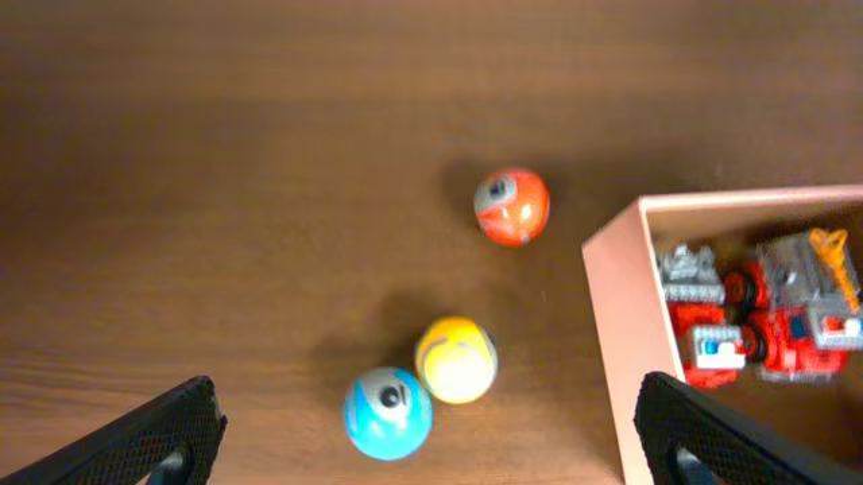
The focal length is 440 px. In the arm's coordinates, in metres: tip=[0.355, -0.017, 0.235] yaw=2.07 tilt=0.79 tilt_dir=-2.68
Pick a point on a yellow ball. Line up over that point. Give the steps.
Yellow ball: at (456, 354)
Going straight down, the gripper lands at: (420, 396)
Gap right in the image ≈ 0.022 m
Gap up in the image ≈ 0.026 m
Image right, in the arm's axes = (cos(yaw), sin(yaw)) = (cos(2.07), sin(2.07)) = (-0.479, 0.878)
Image up, in the arm's axes = (-sin(yaw), cos(yaw)) = (-0.878, -0.479)
Move = gap right × image right + gap up × image up = 0.022 × (-0.479, 0.878) + 0.026 × (-0.878, -0.479) = (-0.033, 0.007) m
Goal = tip + move = (0.355, -0.017) + (-0.033, 0.007) = (0.322, -0.010) m
Distance to move = √((-0.033)² + 0.007²) = 0.034 m
Lined up already (within 0.02 m)? 0.034 ≥ 0.02, so no
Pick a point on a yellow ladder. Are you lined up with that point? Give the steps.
Yellow ladder: at (828, 241)
Going straight down, the gripper lands at: (420, 396)
Gap right in the image ≈ 0.282 m
Gap up in the image ≈ 0.103 m
Image right, in the arm's axes = (cos(yaw), sin(yaw)) = (cos(2.07), sin(2.07)) = (-0.479, 0.878)
Image up, in the arm's axes = (-sin(yaw), cos(yaw)) = (-0.878, -0.479)
Move = gap right × image right + gap up × image up = 0.282 × (-0.479, 0.878) + 0.103 × (-0.878, -0.479) = (-0.226, 0.198) m
Goal = tip + move = (0.355, -0.017) + (-0.226, 0.198) = (0.129, 0.181) m
Distance to move = √((-0.226)² + 0.198²) = 0.300 m
Lined up (within 0.02 m)? 0.300 ≥ 0.02, so no
